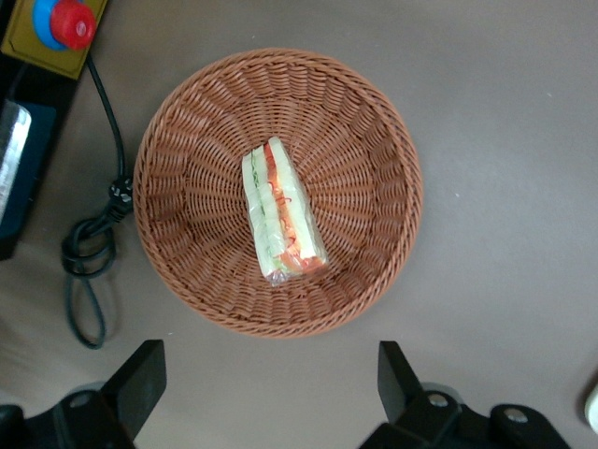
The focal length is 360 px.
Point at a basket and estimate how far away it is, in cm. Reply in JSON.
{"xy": [186, 140], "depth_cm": 38.9}
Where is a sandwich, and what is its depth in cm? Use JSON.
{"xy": [280, 213], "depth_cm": 32.3}
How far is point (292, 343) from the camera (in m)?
0.448
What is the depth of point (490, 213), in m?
0.410
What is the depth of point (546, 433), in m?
0.089
